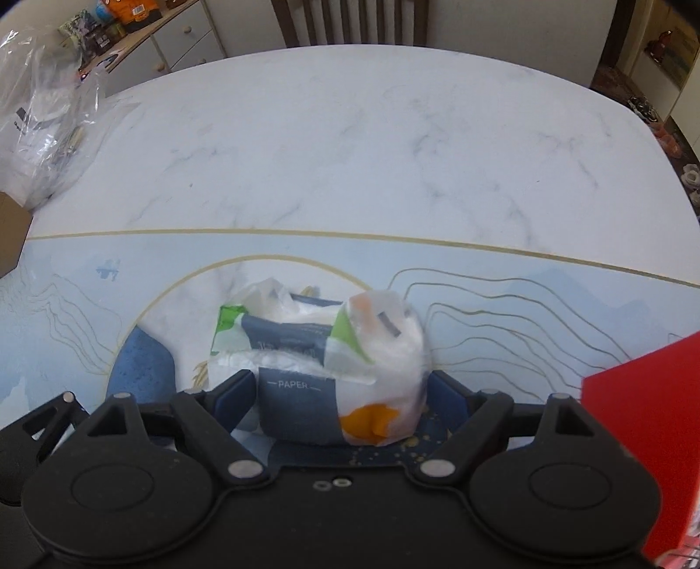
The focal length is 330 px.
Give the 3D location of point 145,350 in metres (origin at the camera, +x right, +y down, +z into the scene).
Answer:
(-0.147, 0.038, 0.207)

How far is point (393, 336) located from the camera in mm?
135

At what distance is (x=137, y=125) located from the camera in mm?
329

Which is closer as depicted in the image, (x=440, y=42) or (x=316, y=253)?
(x=316, y=253)

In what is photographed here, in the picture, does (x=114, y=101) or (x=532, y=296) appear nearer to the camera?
(x=532, y=296)

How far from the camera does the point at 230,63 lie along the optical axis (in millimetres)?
351

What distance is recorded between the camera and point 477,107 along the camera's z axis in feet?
0.85

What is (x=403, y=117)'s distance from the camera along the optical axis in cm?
26.0

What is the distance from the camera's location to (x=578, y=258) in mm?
193

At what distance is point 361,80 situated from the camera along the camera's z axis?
29.1 cm

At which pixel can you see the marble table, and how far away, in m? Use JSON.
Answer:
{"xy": [350, 153], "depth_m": 0.249}

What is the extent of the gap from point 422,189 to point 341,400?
16.9cm

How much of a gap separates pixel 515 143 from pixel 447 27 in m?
0.83

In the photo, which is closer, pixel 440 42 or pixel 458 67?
pixel 458 67

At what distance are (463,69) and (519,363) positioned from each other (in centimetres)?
32.4

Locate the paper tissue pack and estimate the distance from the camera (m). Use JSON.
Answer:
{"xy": [324, 363], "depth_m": 0.125}

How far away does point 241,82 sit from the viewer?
0.32 metres

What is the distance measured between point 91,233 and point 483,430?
0.37 metres

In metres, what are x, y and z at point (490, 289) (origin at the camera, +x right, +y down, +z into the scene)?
(0.093, -0.006, 0.194)
